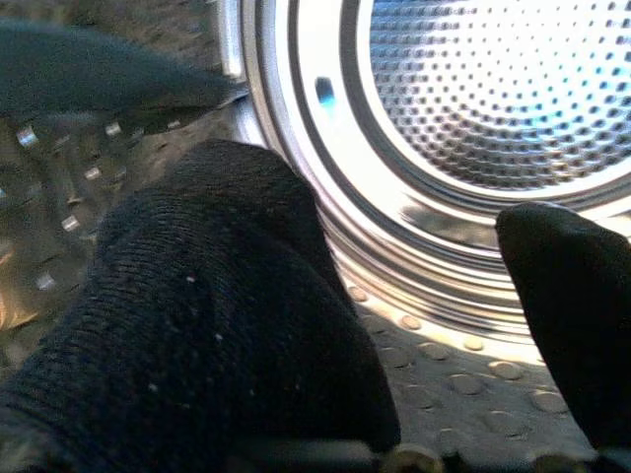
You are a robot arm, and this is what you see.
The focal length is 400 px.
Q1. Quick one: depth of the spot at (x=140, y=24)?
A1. 373 millimeters

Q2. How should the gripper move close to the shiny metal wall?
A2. Slowly, without scraping it

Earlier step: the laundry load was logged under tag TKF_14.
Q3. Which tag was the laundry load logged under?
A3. TKF_14

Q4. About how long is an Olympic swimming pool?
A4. 50 metres

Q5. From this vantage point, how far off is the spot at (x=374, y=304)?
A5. 428 millimeters

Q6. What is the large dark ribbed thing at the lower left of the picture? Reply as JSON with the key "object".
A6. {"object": "dark ribbed fabric"}

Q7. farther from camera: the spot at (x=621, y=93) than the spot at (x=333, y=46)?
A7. No

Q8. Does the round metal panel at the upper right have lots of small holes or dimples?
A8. Yes, it is covered in a pattern of small holes or dimples.

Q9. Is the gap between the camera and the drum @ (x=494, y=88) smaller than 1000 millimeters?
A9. Yes

